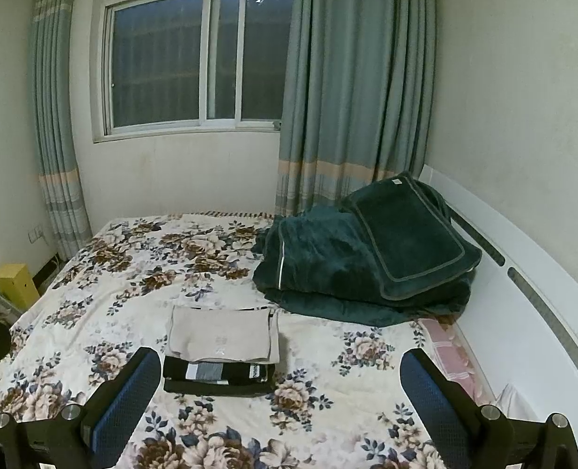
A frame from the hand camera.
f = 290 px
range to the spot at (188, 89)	1.616 meters.
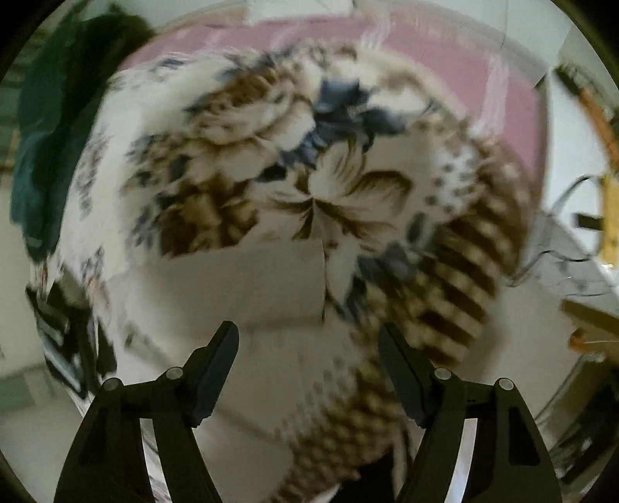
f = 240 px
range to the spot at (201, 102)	0.163 meters.
